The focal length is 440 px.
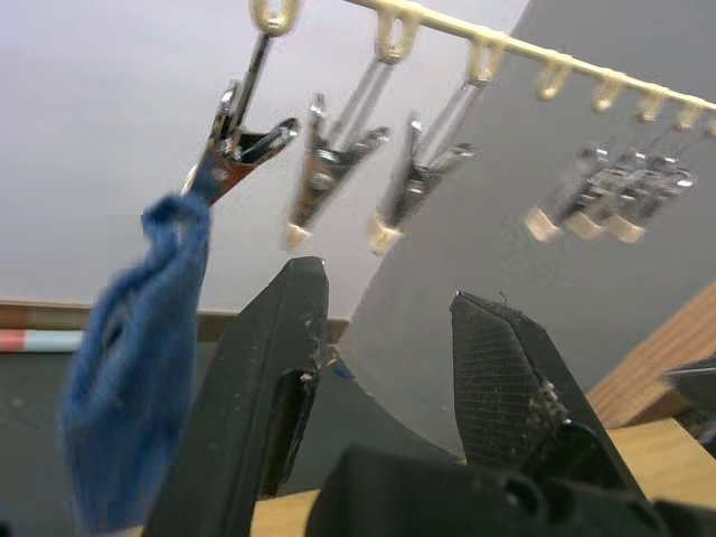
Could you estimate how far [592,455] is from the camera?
6.1cm

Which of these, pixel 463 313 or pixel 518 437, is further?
pixel 463 313

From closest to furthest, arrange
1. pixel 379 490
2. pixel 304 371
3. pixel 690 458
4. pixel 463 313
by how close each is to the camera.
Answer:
pixel 379 490
pixel 304 371
pixel 463 313
pixel 690 458

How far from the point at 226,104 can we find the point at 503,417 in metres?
0.128

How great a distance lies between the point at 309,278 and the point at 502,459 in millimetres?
48

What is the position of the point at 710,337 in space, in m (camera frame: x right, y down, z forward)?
(0.375, 0.073, 0.461)

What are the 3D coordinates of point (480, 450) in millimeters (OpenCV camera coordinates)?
(21, 31, 75)

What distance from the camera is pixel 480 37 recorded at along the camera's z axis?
0.614ft

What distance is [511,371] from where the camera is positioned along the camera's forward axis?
74 millimetres

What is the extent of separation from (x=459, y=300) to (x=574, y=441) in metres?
0.042

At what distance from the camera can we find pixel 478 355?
85 millimetres

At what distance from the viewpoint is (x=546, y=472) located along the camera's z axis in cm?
6.3

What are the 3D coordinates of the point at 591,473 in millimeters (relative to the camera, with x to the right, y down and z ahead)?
(33, 29, 61)

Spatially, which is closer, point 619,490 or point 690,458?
point 619,490

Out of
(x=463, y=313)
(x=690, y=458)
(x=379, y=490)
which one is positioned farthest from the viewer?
(x=690, y=458)

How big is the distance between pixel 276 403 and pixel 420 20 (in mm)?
154

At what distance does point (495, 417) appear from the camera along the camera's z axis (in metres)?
0.074

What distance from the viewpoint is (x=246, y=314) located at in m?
0.076

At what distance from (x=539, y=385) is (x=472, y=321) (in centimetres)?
2.4

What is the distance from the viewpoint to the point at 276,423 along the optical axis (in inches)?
2.64

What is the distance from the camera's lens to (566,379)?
0.228 feet
